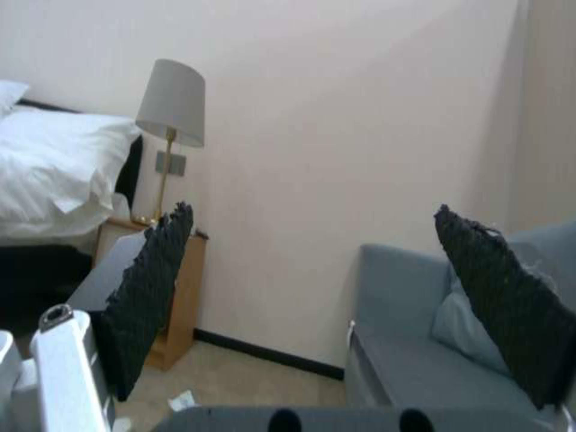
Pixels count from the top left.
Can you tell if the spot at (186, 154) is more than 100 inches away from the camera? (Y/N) N
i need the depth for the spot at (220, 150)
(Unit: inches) Approx. 67.2 inches
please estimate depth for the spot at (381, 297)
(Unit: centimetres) Approx. 144.5 centimetres
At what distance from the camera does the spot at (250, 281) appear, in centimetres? Approx. 164.4 centimetres
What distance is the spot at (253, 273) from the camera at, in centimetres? Approx. 164.7 centimetres
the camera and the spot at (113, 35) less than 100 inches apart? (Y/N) Y
